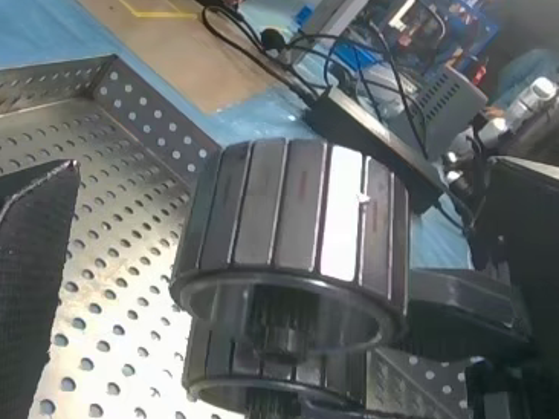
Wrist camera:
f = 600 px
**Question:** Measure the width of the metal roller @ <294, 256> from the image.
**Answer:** I'd put it at 0.048 meters.

